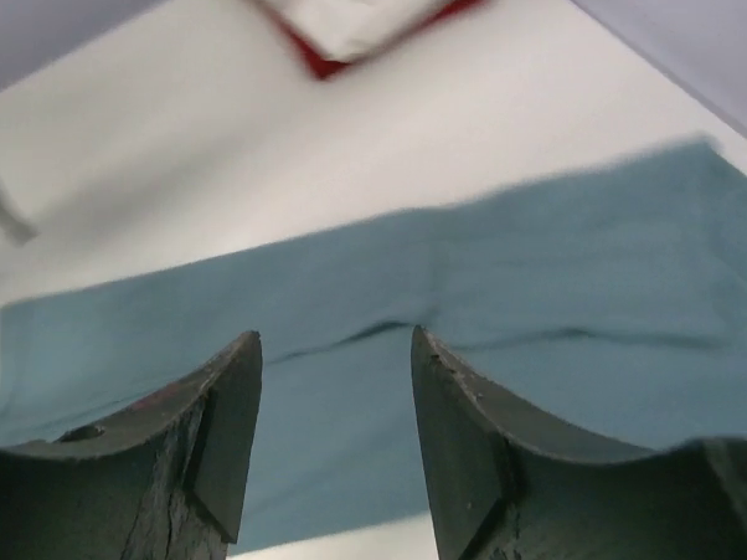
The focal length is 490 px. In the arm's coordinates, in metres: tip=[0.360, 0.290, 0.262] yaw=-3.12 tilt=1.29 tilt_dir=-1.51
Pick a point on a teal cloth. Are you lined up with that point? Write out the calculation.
Teal cloth: pixel (588, 287)
Where the gripper would land if lowered vertically: (377, 429)
Offset right in the picture: about 0.175 m
Offset up in the picture: about 0.109 m
Picture right, in the arm's axes = (cos(yaw), sin(yaw)) = (cos(-3.12), sin(-3.12)) = (-1.000, -0.022)
Picture up, in the arm's axes = (-sin(yaw), cos(yaw)) = (0.022, -1.000)
Move = offset right * picture right + offset up * picture up = 0.175 * (-1.000, -0.022) + 0.109 * (0.022, -1.000) = (-0.173, -0.113) m
Goal = tip + move = (0.360, 0.290) + (-0.173, -0.113) = (0.187, 0.177) m
Length of the move = sqrt((-0.173)^2 + (-0.113)^2) = 0.207 m
Lined up (within 0.02 m)? 0.207 >= 0.02, so no
